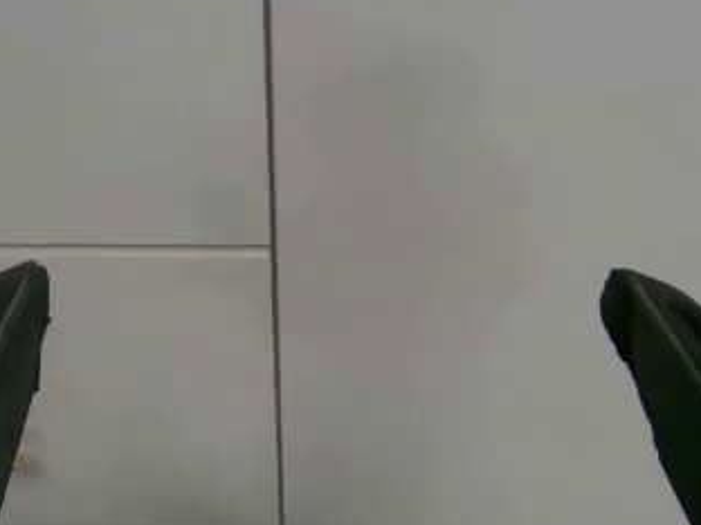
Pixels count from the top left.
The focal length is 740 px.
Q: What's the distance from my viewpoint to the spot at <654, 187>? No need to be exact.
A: 29 cm
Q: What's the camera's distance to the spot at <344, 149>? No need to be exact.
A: 27 cm
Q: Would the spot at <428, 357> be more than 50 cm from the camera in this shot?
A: no
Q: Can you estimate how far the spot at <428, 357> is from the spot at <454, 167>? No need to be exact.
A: 10 cm
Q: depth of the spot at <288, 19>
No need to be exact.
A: 24 cm
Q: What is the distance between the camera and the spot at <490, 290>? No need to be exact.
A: 32 cm
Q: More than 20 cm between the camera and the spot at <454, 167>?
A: yes
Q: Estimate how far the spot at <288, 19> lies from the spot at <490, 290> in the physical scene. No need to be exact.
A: 14 cm
